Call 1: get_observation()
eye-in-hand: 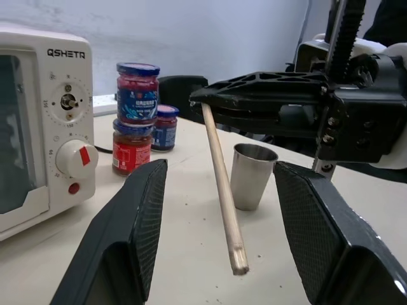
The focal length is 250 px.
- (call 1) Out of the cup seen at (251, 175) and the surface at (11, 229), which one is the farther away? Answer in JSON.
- {"result": "cup seen at (251, 175)"}
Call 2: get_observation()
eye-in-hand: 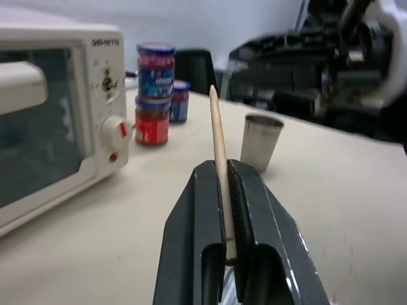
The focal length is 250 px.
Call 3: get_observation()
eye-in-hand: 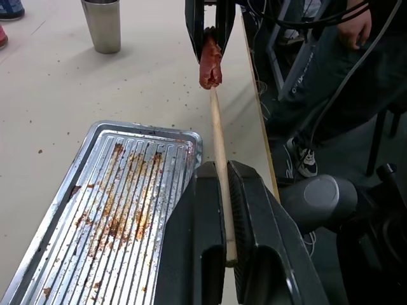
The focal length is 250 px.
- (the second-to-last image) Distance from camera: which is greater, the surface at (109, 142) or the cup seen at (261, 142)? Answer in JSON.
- {"result": "cup seen at (261, 142)"}
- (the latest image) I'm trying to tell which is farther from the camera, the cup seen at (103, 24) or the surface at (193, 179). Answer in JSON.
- {"result": "cup seen at (103, 24)"}
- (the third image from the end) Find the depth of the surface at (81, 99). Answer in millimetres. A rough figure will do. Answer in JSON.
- {"result_mm": 233}
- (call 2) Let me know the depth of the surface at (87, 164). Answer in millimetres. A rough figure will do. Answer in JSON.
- {"result_mm": 277}
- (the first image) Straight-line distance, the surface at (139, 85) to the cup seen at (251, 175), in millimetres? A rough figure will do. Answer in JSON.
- {"result_mm": 197}
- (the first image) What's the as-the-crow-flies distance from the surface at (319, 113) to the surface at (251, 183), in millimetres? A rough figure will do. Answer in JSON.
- {"result_mm": 221}
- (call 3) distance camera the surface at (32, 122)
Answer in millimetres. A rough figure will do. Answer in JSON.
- {"result_mm": 311}
